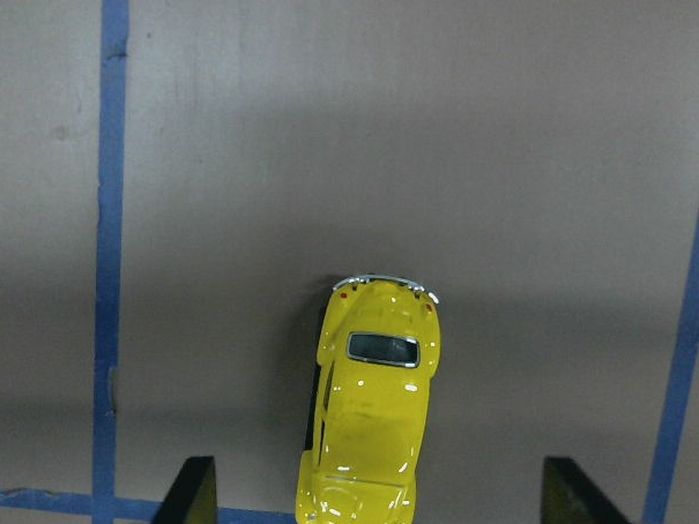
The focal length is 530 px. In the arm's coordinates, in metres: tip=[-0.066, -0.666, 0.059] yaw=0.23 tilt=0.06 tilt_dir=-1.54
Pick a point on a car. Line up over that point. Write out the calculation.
Car: pixel (379, 337)
Where the gripper would land: (368, 429)
Error right in the picture: about 0.004 m
Error up in the picture: about 0.033 m
Picture right, in the arm's axes = (cos(yaw), sin(yaw)) = (cos(0.23), sin(0.23)) = (0.974, 0.228)
Picture up, in the arm's axes = (-sin(yaw), cos(yaw)) = (-0.228, 0.974)
Move = error right * picture right + error up * picture up = 0.004 * (0.974, 0.228) + 0.033 * (-0.228, 0.974) = (-0.004, 0.033) m
New position = tip + move = (-0.066, -0.666) + (-0.004, 0.033) = (-0.070, -0.633) m
Distance to move = sqrt((-0.004)^2 + 0.033^2) = 0.033 m
Lined up to begin with (within 0.02 m)? 0.033 >= 0.02, so no
